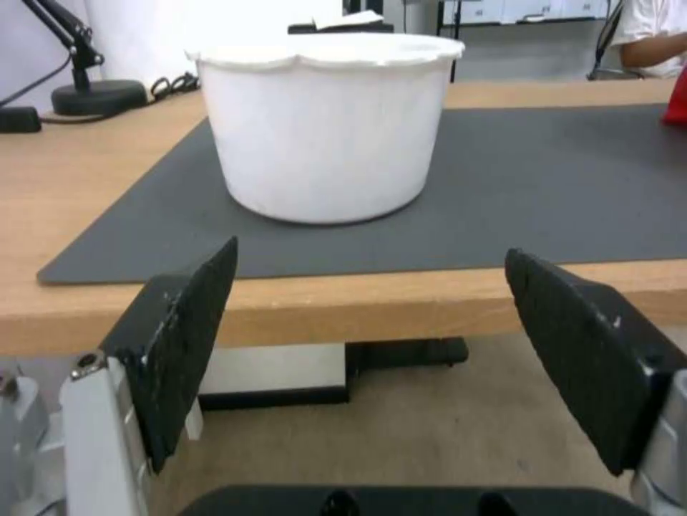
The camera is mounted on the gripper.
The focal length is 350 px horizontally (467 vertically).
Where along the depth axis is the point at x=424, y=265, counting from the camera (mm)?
approximately 227 millimeters

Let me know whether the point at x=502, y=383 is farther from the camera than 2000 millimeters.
no

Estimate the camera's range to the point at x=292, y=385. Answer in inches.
approximately 43.2 inches

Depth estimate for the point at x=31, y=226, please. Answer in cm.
approximately 27.2 centimeters

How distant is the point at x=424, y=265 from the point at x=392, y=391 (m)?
approximately 0.976 meters

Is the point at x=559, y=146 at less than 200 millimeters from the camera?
no

